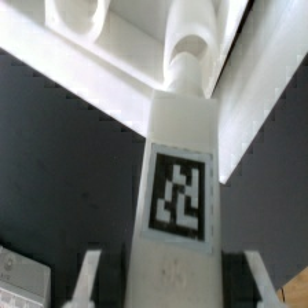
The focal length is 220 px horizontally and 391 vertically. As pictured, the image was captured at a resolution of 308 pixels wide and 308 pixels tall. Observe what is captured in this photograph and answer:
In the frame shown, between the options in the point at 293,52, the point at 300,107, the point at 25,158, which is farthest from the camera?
the point at 25,158

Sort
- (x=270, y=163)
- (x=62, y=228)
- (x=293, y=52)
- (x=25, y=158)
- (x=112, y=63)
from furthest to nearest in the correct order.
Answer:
(x=62, y=228) > (x=25, y=158) > (x=270, y=163) > (x=112, y=63) > (x=293, y=52)

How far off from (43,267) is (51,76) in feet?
0.865

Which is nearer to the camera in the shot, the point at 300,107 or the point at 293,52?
the point at 293,52

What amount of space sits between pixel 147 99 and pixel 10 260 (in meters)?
0.308

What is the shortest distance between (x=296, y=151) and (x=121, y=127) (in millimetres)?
158

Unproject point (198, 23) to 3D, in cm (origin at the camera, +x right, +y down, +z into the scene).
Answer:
(2.4, -4.1, 12.5)

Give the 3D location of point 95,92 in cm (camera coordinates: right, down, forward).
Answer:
(-4.2, -2.3, 15.2)

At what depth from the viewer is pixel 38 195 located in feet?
0.870

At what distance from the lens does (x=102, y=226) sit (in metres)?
0.281

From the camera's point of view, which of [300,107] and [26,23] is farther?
[300,107]

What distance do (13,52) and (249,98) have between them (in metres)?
0.155

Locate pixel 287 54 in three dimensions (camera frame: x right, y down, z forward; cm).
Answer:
(7.5, -3.1, 12.4)

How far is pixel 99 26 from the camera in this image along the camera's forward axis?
13.4 centimetres

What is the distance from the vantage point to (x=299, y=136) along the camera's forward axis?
18.7 centimetres

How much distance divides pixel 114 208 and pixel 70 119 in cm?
8.5

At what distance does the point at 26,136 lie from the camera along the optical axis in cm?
22.2

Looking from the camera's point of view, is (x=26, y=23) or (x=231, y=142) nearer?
(x=26, y=23)

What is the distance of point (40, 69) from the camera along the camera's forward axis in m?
0.147

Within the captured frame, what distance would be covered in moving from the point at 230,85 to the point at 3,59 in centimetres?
18.4

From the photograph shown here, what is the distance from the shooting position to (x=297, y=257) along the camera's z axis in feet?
0.883

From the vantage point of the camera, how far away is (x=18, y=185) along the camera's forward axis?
0.850 feet

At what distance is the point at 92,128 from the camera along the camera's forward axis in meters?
0.207
